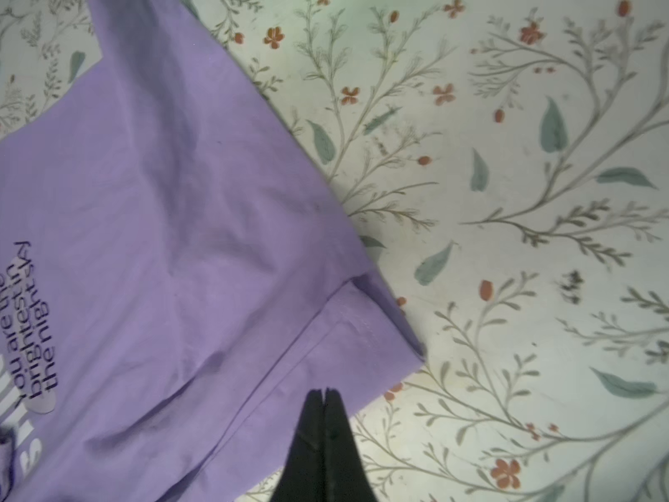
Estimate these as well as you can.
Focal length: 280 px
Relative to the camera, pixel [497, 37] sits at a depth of 7.0 inches.
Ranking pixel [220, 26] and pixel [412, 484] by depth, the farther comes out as pixel [220, 26].
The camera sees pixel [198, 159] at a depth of 8.7 inches.
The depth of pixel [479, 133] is 7.0 inches.
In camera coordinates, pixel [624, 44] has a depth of 6.4 inches.
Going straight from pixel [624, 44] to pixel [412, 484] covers 10.7 inches.
